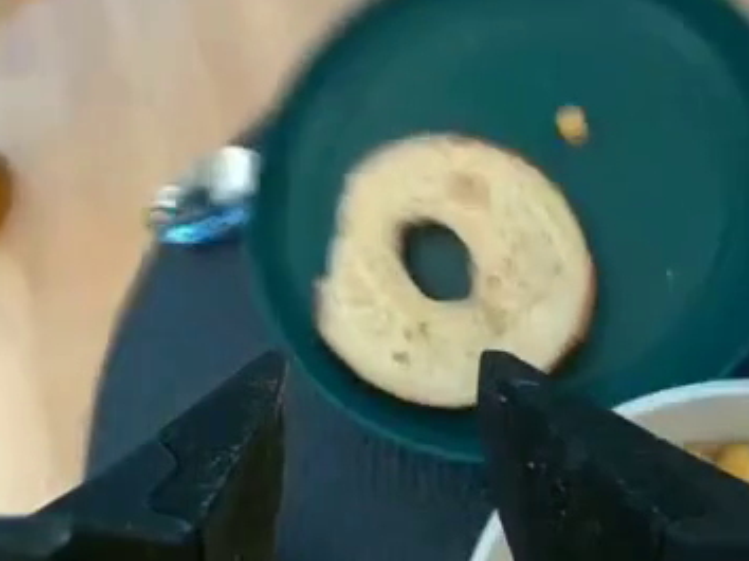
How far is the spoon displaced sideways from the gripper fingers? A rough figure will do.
Left: 0.06 meters

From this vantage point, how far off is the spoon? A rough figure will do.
0.31 meters

